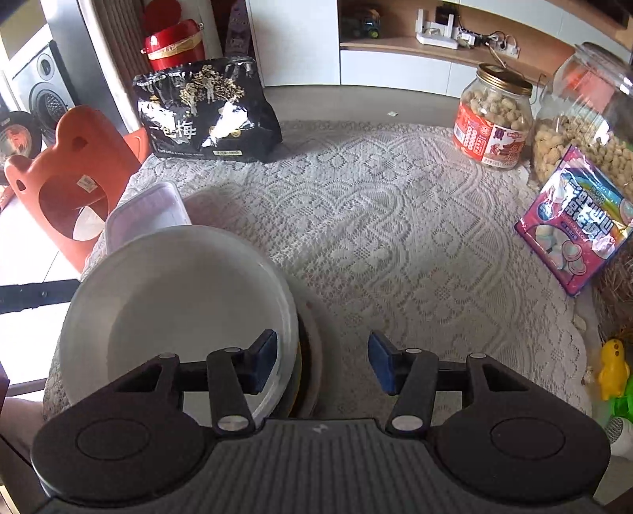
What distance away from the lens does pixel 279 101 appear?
4.377 ft

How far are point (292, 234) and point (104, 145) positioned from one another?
470mm

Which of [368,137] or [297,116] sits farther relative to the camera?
[297,116]

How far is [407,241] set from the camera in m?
0.320

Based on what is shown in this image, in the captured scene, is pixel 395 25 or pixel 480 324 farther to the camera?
pixel 395 25

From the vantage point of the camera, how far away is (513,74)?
0.977 ft

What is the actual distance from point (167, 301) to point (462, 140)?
1.451ft

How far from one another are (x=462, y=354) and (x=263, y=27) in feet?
5.362

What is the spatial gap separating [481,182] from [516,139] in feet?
0.292

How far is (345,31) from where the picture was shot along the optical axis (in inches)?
47.32

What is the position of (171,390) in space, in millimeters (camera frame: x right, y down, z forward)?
(-38, 32, 64)

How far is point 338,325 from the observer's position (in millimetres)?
273

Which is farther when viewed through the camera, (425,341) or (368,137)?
(368,137)

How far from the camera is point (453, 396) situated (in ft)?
0.717

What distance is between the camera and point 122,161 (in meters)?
0.497

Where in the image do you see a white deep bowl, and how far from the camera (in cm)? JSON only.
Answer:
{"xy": [178, 308], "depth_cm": 14.9}

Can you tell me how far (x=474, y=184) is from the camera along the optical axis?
0.369 m

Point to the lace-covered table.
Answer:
(396, 245)

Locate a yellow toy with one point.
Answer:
(611, 368)

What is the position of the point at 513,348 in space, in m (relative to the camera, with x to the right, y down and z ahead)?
(0.194, 0.083, 0.243)
